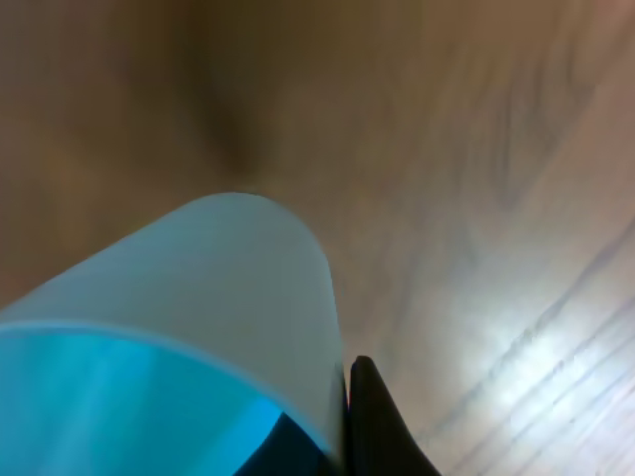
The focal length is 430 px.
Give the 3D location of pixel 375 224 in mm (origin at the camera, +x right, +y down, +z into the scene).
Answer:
(28, -7, 206)

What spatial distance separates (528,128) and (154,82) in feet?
0.57

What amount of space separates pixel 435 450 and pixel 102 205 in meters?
0.22

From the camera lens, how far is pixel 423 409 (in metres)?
0.23

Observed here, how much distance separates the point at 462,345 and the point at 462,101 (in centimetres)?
11.9

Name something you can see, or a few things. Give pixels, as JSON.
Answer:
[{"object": "blue cup", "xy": [183, 303]}]

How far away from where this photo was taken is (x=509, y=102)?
185mm

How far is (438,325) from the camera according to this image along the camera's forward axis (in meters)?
0.21

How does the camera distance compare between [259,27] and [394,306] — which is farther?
[394,306]

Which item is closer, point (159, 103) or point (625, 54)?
point (625, 54)

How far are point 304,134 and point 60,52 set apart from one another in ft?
0.41

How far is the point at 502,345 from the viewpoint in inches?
8.30

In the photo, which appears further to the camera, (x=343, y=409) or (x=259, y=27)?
(x=259, y=27)

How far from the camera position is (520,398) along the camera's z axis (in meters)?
0.22

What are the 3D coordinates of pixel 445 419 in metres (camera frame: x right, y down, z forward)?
(0.068, 0.097, 0.225)

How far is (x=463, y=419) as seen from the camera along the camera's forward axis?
0.733 feet

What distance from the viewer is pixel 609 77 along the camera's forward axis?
17.7 centimetres

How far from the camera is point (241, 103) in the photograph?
0.20 meters
